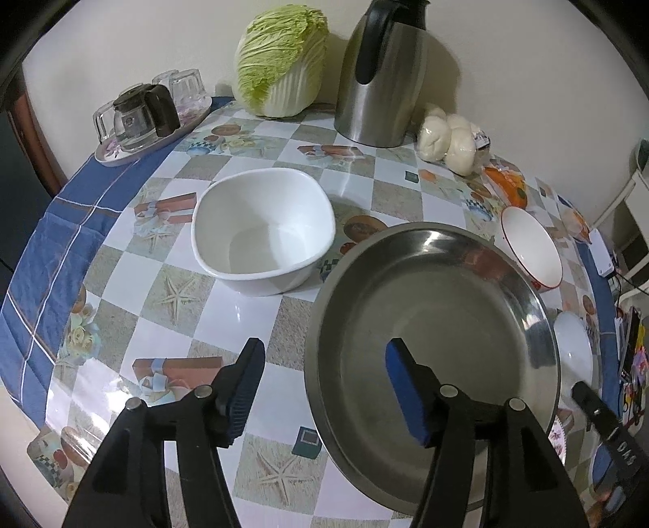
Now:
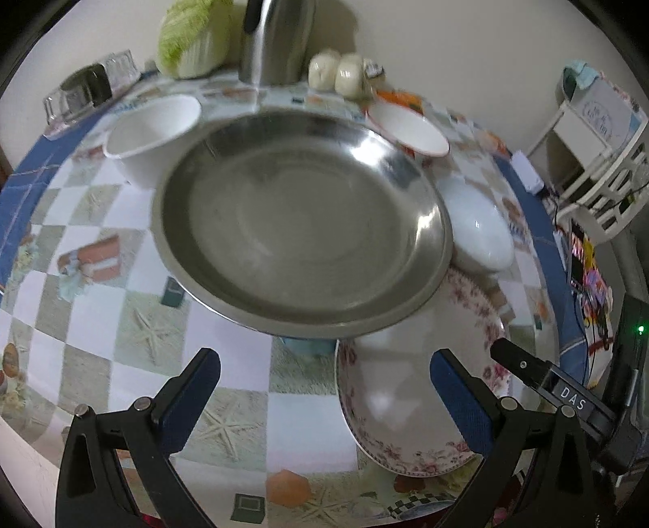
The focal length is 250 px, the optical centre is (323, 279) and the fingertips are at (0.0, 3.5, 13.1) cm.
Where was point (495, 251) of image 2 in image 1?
[580, 374]
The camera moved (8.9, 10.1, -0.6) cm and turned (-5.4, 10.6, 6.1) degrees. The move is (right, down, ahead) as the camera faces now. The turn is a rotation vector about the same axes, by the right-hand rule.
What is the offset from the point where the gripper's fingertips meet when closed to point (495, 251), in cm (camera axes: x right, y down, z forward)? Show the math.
In image 1: (580, 374)
Lens distortion: too large to triangulate
Estimated depth ≈ 22.8 cm
Right of the camera ≈ 19.1 cm
Down from the camera ≈ -3.1 cm
From the fingertips = (right, down, depth) − fingertips = (19.1, -3.1, 22.8) − (0.0, 3.5, 13.1) = (19.1, -6.6, 9.7) cm
Would the fingertips close on that exact spot? no
